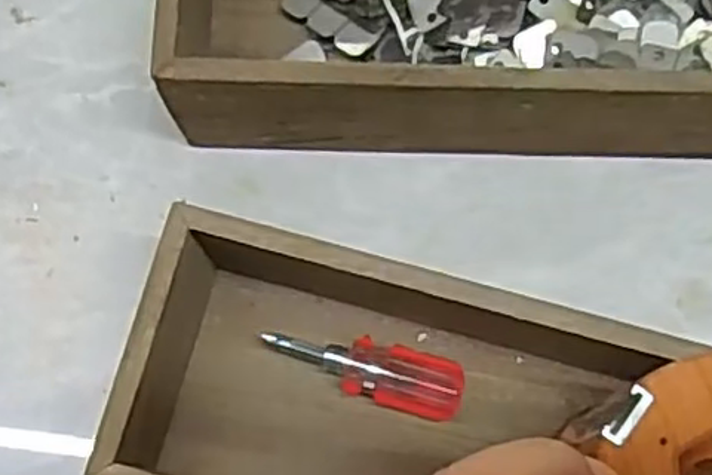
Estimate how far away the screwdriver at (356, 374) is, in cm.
35.4
